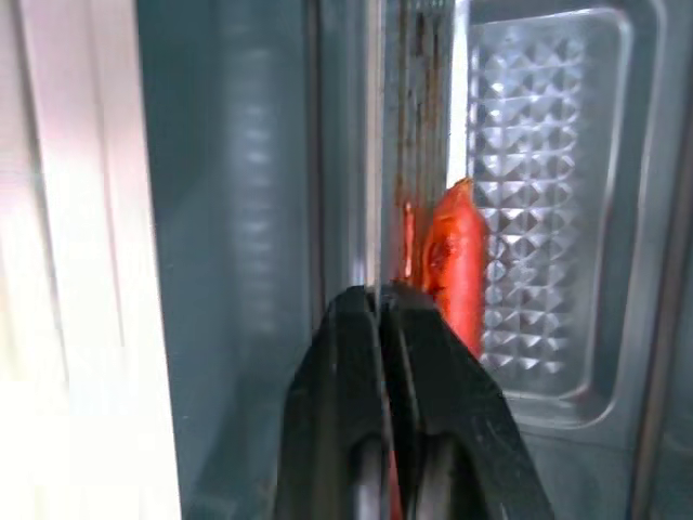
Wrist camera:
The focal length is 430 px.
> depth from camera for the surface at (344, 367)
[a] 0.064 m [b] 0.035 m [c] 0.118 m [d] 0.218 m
a
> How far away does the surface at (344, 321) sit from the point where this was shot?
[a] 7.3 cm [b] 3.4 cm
a
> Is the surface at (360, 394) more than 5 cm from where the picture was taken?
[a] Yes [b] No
a
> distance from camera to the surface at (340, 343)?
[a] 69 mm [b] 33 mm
a
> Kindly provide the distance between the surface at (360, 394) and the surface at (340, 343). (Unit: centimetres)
1.0 cm
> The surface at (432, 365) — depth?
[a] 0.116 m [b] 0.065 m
b
